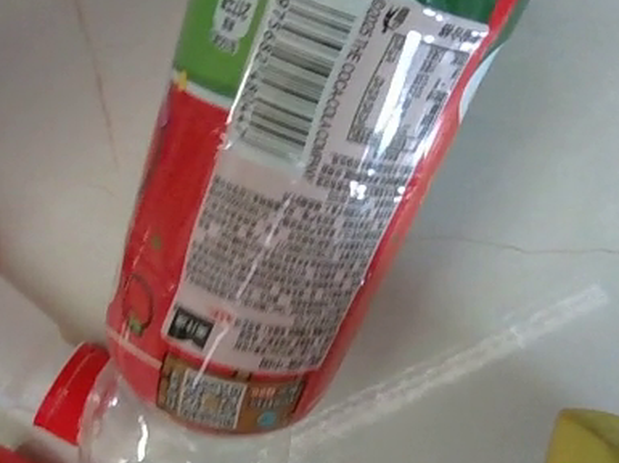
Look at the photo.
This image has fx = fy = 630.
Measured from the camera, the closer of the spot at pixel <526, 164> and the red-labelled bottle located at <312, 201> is the red-labelled bottle located at <312, 201>.
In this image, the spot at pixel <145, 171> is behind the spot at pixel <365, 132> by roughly 2.1 cm.
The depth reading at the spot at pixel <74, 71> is 18.4 cm.
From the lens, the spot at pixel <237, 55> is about 10.8 cm away.
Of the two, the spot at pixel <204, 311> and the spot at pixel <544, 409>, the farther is the spot at pixel <544, 409>.
